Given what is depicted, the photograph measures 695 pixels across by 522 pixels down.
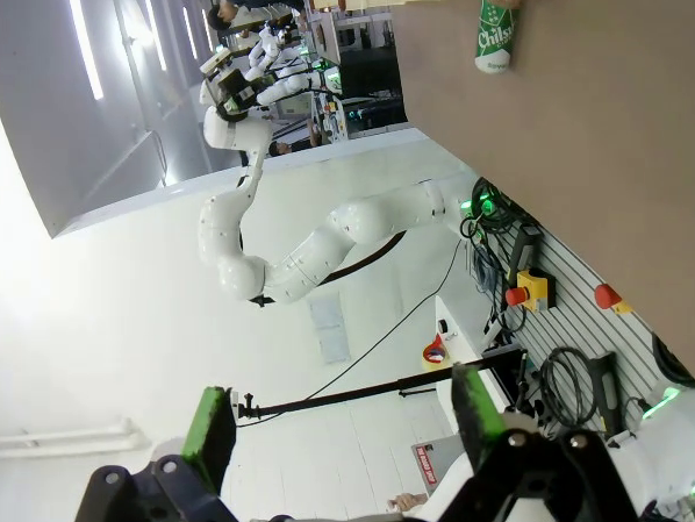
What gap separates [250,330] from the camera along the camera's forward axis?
252.1cm

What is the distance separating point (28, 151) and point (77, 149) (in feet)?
2.181

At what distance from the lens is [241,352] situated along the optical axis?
2602 mm

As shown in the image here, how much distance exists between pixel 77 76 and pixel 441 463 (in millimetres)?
3528

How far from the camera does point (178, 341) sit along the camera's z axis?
246.8cm

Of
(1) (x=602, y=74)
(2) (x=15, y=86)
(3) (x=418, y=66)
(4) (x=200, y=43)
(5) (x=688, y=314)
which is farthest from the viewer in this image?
(4) (x=200, y=43)

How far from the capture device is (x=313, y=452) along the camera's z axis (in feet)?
9.627

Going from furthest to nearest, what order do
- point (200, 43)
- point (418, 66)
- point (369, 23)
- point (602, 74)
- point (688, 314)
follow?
point (200, 43) → point (369, 23) → point (418, 66) → point (602, 74) → point (688, 314)

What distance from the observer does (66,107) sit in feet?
7.845

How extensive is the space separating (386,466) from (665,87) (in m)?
2.974

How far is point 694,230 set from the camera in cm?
30.2

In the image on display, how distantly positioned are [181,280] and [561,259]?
79.71 inches

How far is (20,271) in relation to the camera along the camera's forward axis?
202.7 centimetres

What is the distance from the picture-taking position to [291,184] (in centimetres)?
205.6

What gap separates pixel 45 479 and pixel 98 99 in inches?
136.44

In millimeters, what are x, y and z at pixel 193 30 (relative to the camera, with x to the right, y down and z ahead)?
(-2895, -4348, 6681)

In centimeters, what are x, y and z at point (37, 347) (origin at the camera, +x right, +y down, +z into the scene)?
(-217.4, 59.3, 231.6)

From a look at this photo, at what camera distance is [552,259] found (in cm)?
83.0

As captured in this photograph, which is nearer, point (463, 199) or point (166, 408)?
point (463, 199)

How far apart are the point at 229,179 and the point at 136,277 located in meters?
0.793

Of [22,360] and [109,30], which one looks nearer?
[22,360]

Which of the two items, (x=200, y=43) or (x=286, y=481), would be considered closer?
(x=286, y=481)

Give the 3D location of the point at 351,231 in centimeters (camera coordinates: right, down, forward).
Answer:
(1.0, -6.9, 98.6)
